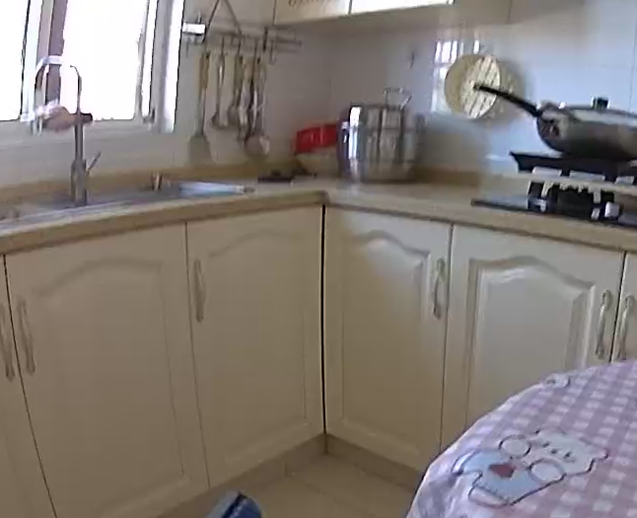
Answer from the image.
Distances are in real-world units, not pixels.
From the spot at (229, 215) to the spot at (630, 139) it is three feet.
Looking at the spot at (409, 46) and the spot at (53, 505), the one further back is the spot at (409, 46).
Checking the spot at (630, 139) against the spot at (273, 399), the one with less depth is the spot at (630, 139).
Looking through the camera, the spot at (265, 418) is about five feet away.
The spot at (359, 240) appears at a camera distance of five feet.
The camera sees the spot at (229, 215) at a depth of five feet.
